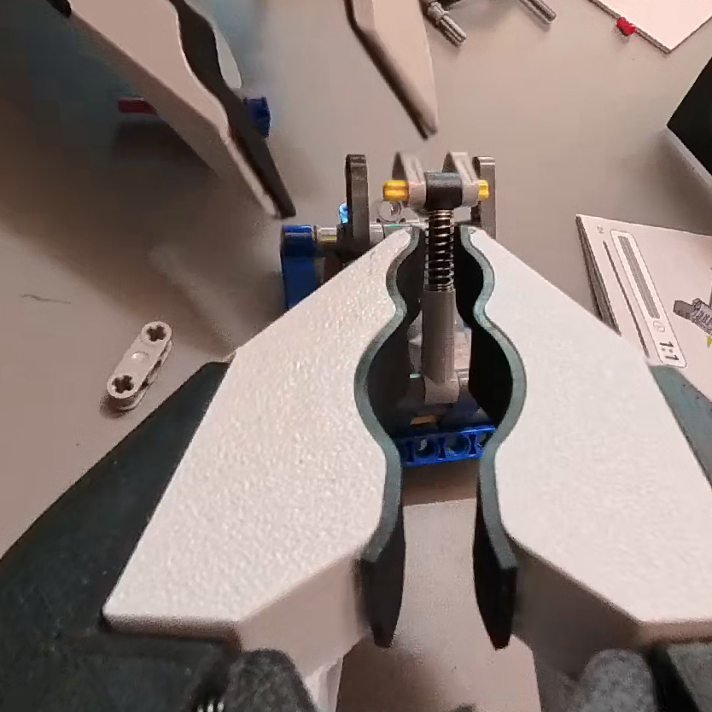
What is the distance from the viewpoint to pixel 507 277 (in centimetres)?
11.1

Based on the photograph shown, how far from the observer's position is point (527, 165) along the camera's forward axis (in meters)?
0.26

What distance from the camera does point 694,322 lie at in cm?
22.4

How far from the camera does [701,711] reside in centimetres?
5.7

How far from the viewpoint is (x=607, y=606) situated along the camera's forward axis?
0.07 meters

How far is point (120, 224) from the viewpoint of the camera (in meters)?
0.21

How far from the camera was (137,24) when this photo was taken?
0.16 meters

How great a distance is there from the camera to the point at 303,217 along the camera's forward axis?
0.740ft

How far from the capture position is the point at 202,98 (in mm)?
155
